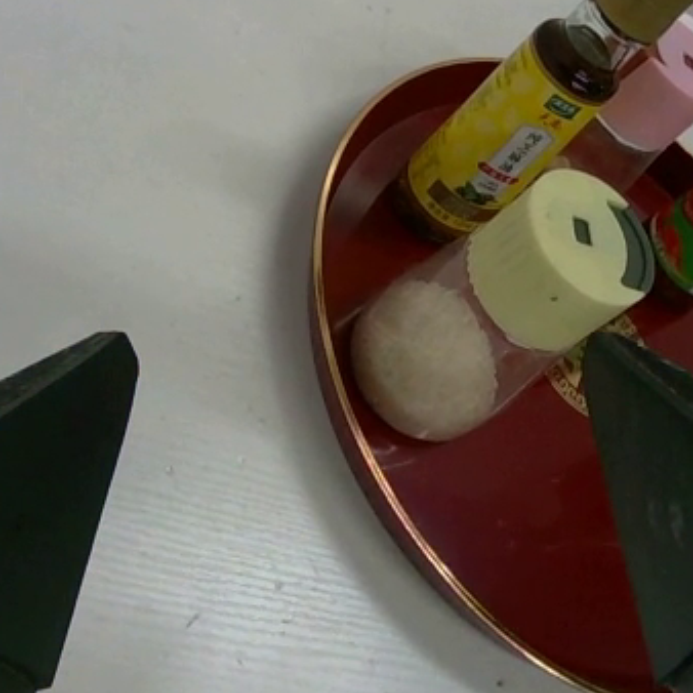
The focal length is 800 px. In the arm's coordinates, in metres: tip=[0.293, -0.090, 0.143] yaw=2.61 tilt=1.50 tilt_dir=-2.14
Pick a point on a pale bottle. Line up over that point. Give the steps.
Pale bottle: at (437, 353)
Going straight down, the gripper lands at: (153, 530)
Error right in the picture: about 0.071 m
Error up in the picture: about 0.056 m
Picture right, in the arm's axes = (cos(yaw), sin(yaw)) = (cos(2.61), sin(2.61)) = (-0.862, 0.507)
Picture up, in the arm's axes = (-sin(yaw), cos(yaw)) = (-0.507, -0.862)
Move = error right * picture right + error up * picture up = 0.071 * (-0.862, 0.507) + 0.056 * (-0.507, -0.862) = (-0.090, -0.012) m
New position = tip + move = (0.293, -0.090) + (-0.090, -0.012) = (0.203, -0.102) m
Length of the move = sqrt((-0.090)^2 + (-0.012)^2) = 0.091 m
Lined up already (within 0.02 m)? 0.091 >= 0.02, so no
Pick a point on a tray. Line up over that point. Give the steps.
Tray: at (560, 579)
Going straight down, the gripper lands at: (153, 530)
Error right in the picture: about 0.153 m
Error up in the picture: about 0.002 m
Picture right, in the arm's axes = (cos(yaw), sin(yaw)) = (cos(2.61), sin(2.61)) = (-0.862, 0.507)
Picture up, in the arm's axes = (-sin(yaw), cos(yaw)) = (-0.507, -0.862)
Move = error right * picture right + error up * picture up = 0.153 * (-0.862, 0.507) + 0.002 * (-0.507, -0.862) = (-0.133, 0.076) m
New position = tip + move = (0.293, -0.090) + (-0.133, 0.076) = (0.160, -0.014) m
Length of the move = sqrt((-0.133)^2 + 0.076^2) = 0.153 m
Lined up already (within 0.02 m)? 0.153 >= 0.02, so no
